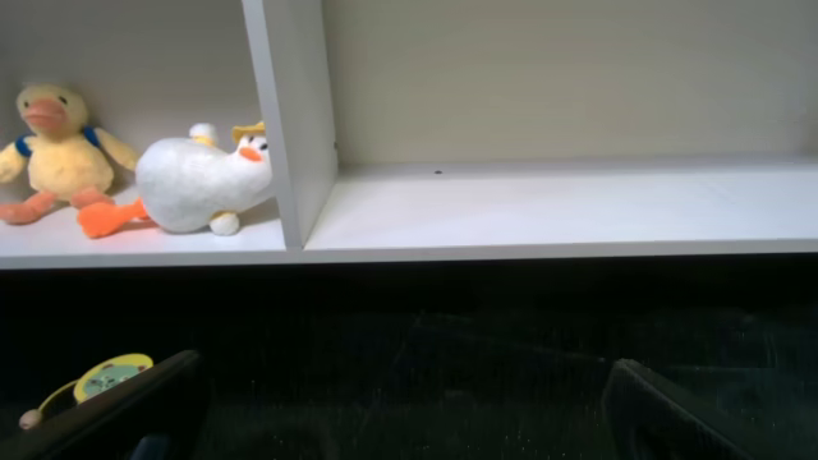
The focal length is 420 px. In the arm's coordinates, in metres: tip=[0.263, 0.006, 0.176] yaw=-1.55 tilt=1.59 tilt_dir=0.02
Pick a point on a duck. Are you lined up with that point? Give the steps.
Duck: at (53, 146)
Spot straight below the gripper: below the picture
Offset right in the picture ≈ -0.330 m
Offset up in the picture ≈ 0.295 m
Picture right, in the arm's axes = (cos(yaw), sin(yaw)) = (cos(-1.55), sin(-1.55)) = (0.021, -1.000)
Picture up, in the arm's axes = (-sin(yaw), cos(yaw)) = (1.000, 0.021)
Move = offset right × picture right + offset up × picture up = -0.330 × (0.021, -1.000) + 0.295 × (1.000, 0.021) = (0.288, 0.336) m
Target = tip + move = (0.263, 0.006) + (0.288, 0.336) = (0.551, 0.342) m
Length of the move = √(0.288² + 0.336²) = 0.443 m
Lined up (within 0.02 m)? 0.443 ≥ 0.02, so no
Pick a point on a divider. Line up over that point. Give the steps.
Divider: at (293, 122)
Spot straight below the gripper: below the picture
Offset right in the picture ≈ -0.087 m
Offset up in the picture ≈ 0.238 m
Picture right, in the arm's axes = (cos(yaw), sin(yaw)) = (cos(-1.55), sin(-1.55)) = (0.021, -1.000)
Picture up, in the arm's axes = (-sin(yaw), cos(yaw)) = (1.000, 0.021)
Move = offset right × picture right + offset up × picture up = -0.087 × (0.021, -1.000) + 0.238 × (1.000, 0.021) = (0.236, 0.092) m
Target = tip + move = (0.263, 0.006) + (0.236, 0.092) = (0.499, 0.098) m
Length of the move = √(0.236² + 0.092²) = 0.253 m
Lined up already (within 0.02 m)? 0.253 ≥ 0.02, so no
